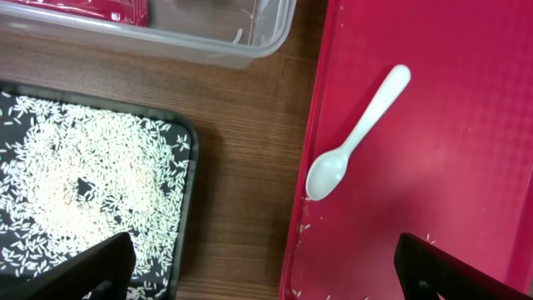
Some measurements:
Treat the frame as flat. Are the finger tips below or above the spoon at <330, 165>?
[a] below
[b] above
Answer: [a] below
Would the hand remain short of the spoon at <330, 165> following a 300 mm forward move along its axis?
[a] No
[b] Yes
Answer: [a] No
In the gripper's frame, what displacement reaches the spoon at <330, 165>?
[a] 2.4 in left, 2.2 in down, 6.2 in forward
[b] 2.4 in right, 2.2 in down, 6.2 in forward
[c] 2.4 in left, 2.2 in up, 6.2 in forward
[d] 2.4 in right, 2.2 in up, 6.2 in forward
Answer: [b] 2.4 in right, 2.2 in down, 6.2 in forward
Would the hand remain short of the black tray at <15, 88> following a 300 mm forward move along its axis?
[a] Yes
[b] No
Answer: [b] No
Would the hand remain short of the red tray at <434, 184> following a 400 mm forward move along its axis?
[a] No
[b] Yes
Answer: [a] No
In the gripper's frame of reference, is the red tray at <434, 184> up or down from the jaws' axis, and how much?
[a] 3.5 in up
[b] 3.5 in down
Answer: [b] 3.5 in down
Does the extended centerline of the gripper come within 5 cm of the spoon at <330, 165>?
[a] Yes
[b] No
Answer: [b] No
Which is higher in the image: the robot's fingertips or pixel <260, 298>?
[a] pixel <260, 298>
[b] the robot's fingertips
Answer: [b] the robot's fingertips
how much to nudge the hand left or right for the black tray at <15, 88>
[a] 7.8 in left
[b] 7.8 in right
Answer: [a] 7.8 in left
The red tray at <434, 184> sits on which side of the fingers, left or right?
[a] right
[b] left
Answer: [a] right
